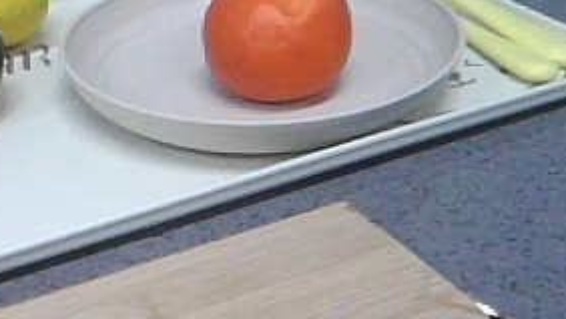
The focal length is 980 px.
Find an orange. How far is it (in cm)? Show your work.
Position in the image: (275, 23)
Edge pixels: (203, 34), (352, 34)
Size in pixels = 352 - 203 = 149 px
Physical size ≈ 6.8 cm
Distance = focal length × physical size / size in pixels = 980 × 6.8 / 149 = 44.7 cm
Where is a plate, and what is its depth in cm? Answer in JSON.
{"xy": [133, 53], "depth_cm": 54.2}
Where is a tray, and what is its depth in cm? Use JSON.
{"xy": [39, 183], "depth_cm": 43.3}
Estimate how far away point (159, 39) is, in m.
0.554
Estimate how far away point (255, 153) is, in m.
0.434
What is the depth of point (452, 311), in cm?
32.8
